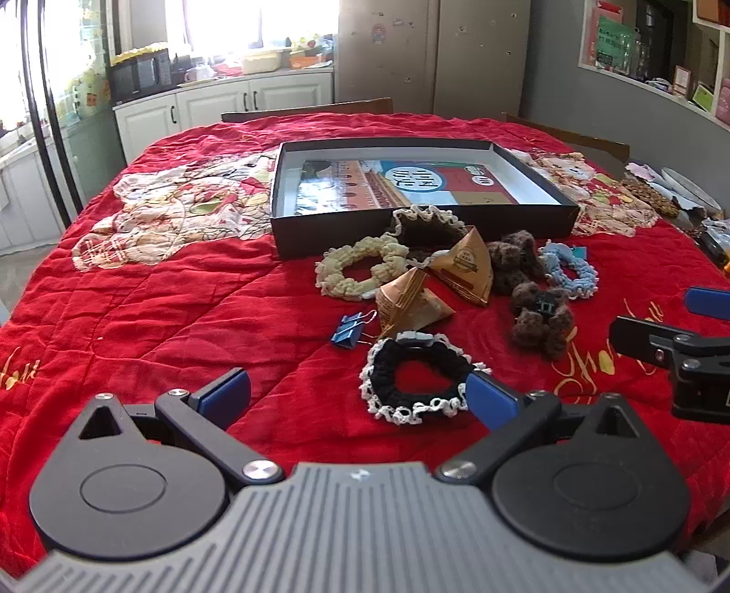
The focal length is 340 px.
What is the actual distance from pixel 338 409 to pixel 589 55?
1.557 meters

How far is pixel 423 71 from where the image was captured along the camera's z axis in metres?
1.286

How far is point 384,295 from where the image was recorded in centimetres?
21.2

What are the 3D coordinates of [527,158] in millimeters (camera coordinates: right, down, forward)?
(294, -234, 518)

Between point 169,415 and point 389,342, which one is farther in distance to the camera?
point 389,342

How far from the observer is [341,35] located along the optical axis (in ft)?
3.774

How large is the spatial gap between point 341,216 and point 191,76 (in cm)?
199.9

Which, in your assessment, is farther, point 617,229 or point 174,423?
point 617,229

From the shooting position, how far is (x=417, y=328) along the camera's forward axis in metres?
0.218

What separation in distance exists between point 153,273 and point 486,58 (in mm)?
1636

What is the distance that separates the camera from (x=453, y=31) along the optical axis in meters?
1.154

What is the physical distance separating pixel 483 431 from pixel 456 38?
161.6 cm

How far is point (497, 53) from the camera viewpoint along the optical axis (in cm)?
122.0

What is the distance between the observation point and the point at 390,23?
3.689 ft

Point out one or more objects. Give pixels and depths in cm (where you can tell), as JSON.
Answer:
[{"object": "cream scrunchie", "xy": [360, 269], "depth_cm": 27.6}, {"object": "shallow black box", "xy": [335, 230], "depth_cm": 28.2}, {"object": "blue scrunchie", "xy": [570, 269]}, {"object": "red quilt", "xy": [182, 319], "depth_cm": 23.5}, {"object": "blue binder clip", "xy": [348, 330], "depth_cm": 22.5}]

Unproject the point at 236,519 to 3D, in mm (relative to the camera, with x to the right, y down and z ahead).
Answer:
(-21, 39, 45)

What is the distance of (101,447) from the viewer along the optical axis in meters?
0.055

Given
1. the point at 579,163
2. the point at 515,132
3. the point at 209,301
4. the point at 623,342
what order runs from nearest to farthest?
the point at 623,342, the point at 209,301, the point at 579,163, the point at 515,132
